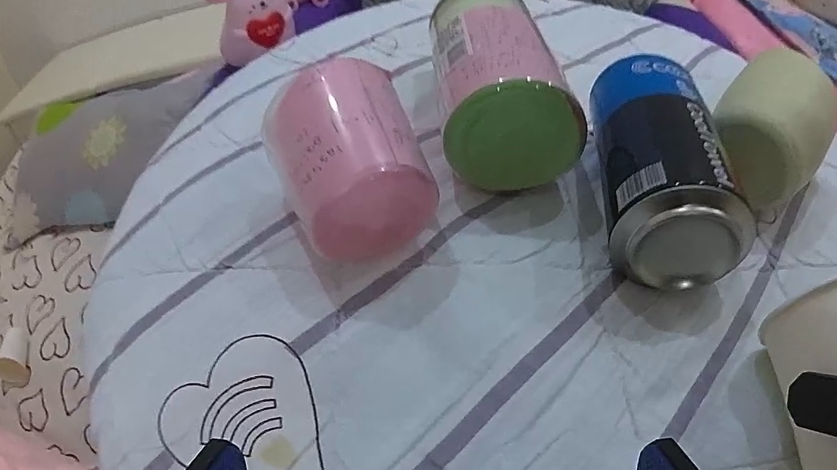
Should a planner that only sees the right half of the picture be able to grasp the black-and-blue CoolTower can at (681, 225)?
yes

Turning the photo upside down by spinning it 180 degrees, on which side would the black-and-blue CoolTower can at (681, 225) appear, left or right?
left

